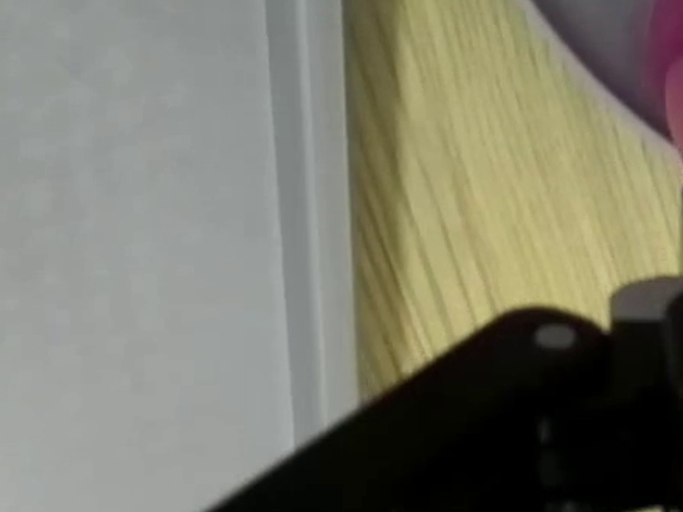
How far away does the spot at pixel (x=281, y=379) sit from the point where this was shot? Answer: I'd say 0.303 meters.
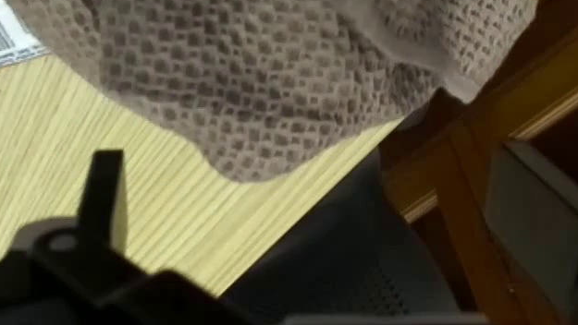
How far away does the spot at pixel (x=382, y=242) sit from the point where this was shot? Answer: I'd say 0.660 meters.
